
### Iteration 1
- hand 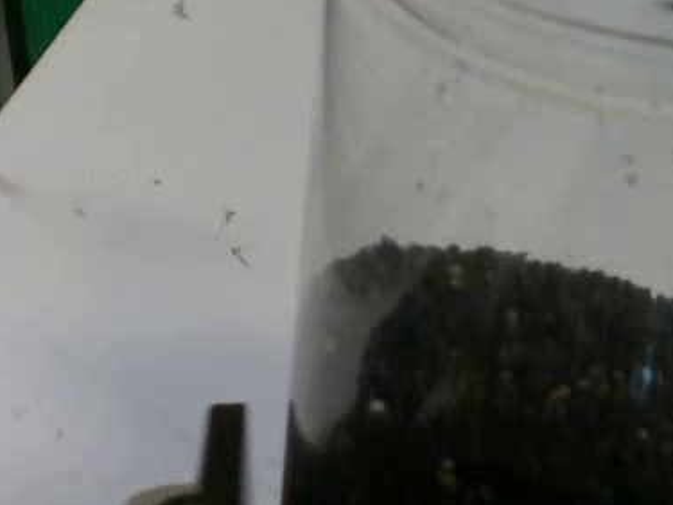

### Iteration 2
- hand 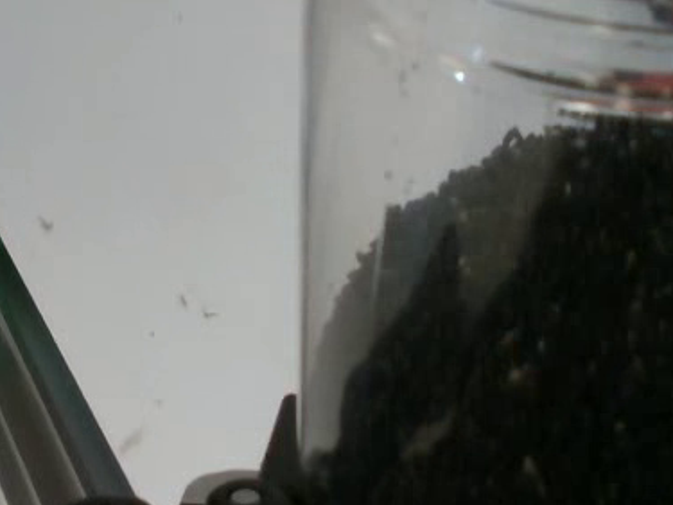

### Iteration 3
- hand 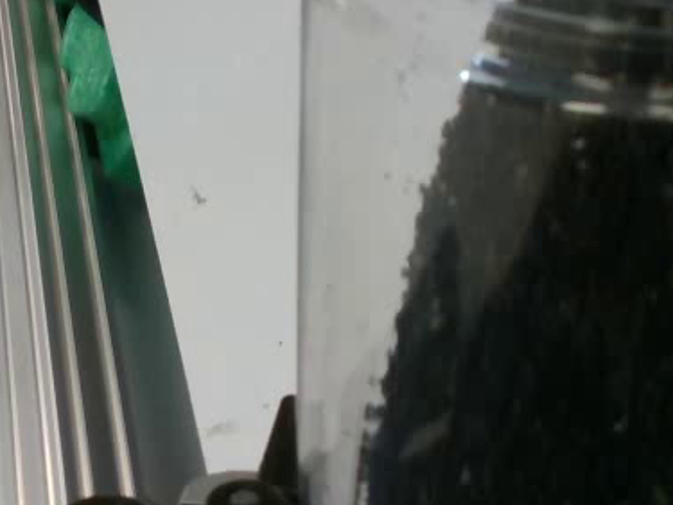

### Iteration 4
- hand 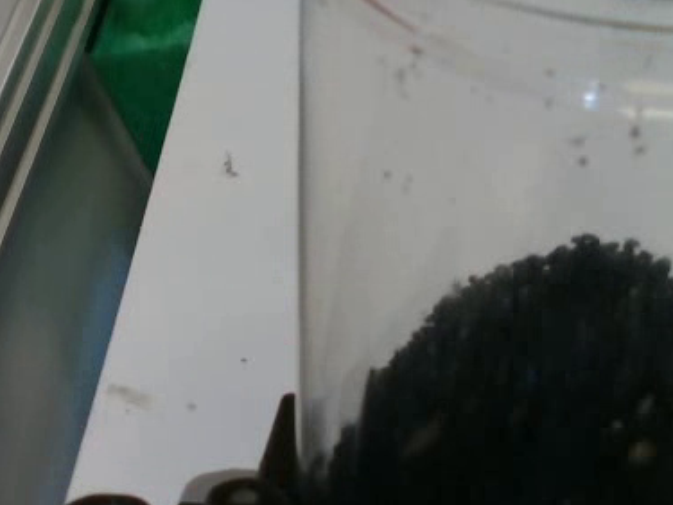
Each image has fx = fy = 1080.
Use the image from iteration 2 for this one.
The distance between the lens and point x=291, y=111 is 38.0 centimetres.
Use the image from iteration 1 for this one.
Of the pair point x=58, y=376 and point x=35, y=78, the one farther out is point x=35, y=78.
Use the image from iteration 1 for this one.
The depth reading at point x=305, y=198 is 35.0 centimetres.
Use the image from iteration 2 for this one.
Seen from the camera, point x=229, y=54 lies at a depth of 41.0 centimetres.
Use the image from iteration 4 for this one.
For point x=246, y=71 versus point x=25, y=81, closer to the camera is point x=246, y=71.
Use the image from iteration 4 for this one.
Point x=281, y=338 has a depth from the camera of 44.5 centimetres.
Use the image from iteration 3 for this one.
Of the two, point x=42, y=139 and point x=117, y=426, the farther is point x=42, y=139.
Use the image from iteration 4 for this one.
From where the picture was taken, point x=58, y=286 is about 80.9 centimetres away.
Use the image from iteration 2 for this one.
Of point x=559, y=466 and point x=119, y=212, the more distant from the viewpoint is point x=119, y=212.
